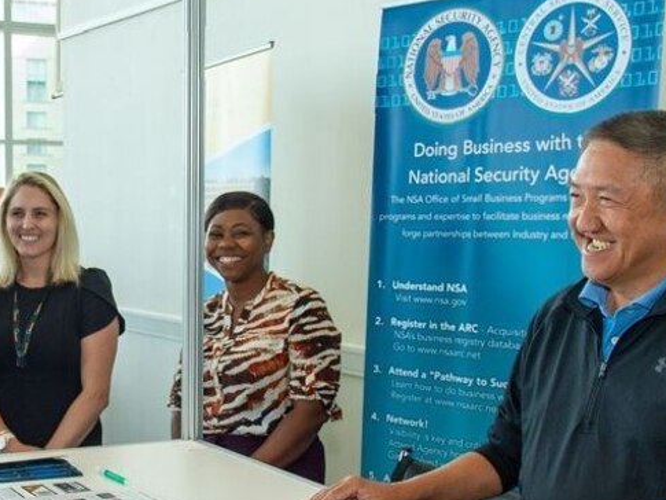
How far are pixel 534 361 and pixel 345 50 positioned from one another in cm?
235

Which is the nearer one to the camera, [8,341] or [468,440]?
[8,341]

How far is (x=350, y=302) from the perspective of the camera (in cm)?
412

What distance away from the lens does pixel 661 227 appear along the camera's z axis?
1789 millimetres

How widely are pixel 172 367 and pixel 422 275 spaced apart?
2.33 m

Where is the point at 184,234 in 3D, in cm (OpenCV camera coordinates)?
(-36, -4, 262)

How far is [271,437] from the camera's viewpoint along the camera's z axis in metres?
2.96

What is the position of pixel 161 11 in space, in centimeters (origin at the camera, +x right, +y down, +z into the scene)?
(-89, -123, 556)

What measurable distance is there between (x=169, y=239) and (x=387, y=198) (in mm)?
2250

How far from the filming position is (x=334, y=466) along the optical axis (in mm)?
4287

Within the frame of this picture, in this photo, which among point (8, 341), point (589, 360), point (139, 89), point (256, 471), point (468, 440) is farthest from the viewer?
point (139, 89)

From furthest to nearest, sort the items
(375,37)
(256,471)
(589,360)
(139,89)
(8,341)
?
1. (139,89)
2. (375,37)
3. (8,341)
4. (256,471)
5. (589,360)

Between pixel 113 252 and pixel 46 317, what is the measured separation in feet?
11.2

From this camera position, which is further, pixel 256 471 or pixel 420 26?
pixel 420 26

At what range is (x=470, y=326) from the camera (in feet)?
10.8

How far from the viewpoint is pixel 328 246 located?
422 centimetres

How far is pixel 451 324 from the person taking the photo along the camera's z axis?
3.36m

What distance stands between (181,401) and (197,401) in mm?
109

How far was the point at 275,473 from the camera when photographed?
86.8 inches

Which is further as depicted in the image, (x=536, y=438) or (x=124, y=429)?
(x=124, y=429)

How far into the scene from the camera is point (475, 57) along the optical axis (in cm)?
327

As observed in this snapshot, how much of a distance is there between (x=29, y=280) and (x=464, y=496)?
1336 mm

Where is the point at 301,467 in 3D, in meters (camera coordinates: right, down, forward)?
(-0.09, 0.63, 3.11)
